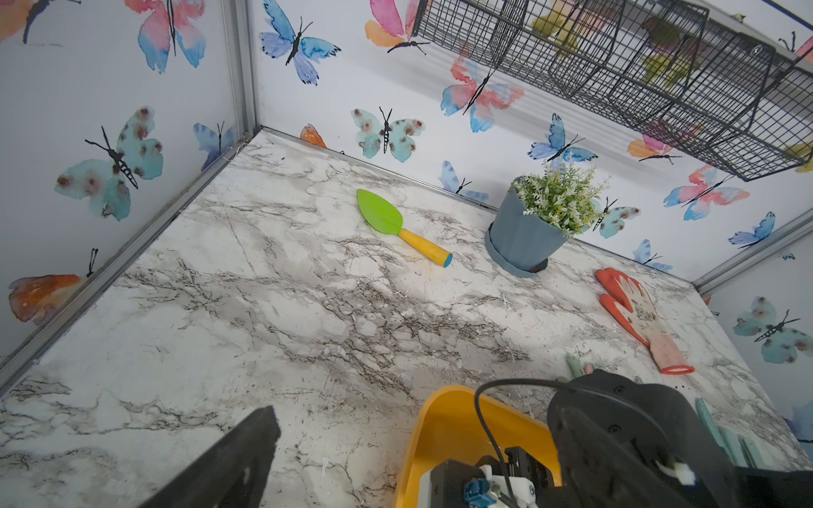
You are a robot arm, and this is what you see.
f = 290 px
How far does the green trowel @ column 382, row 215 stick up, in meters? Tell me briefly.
It stands 0.029 metres high.
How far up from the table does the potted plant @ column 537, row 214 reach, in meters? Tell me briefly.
I'd say 0.174 metres.
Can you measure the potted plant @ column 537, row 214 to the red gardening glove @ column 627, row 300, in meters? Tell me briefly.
It comes to 0.287 metres.
